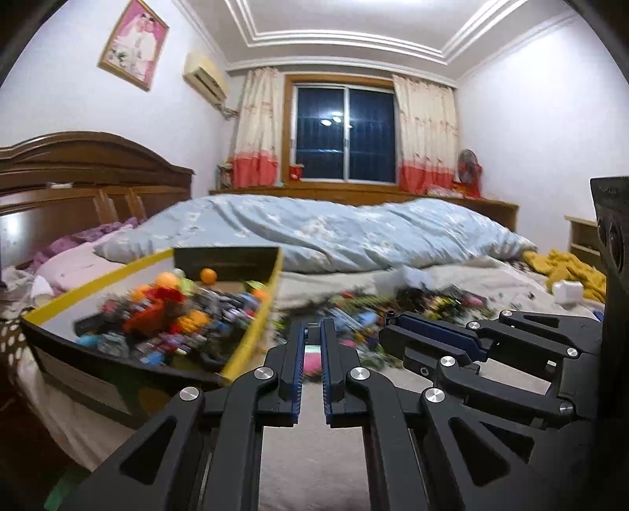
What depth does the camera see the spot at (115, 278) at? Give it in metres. 0.35 metres.
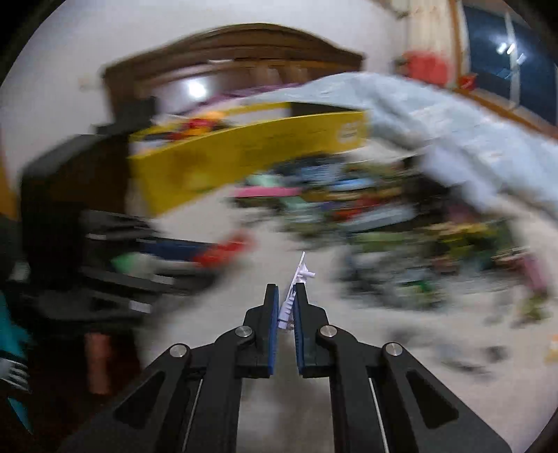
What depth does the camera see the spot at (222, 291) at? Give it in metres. 0.17 metres.
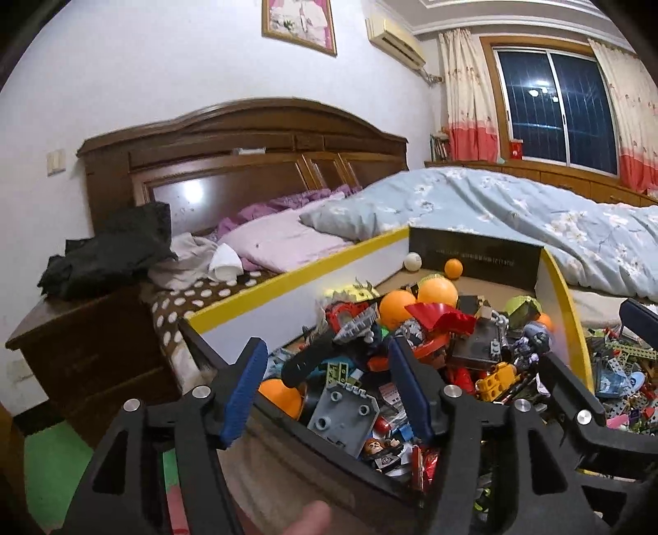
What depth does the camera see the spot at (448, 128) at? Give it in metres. 2.03 metres.
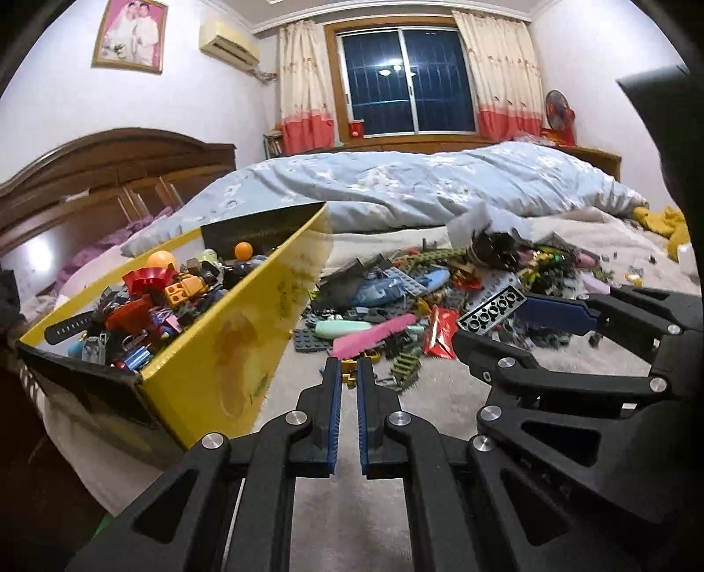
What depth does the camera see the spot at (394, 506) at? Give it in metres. 0.11 metres.
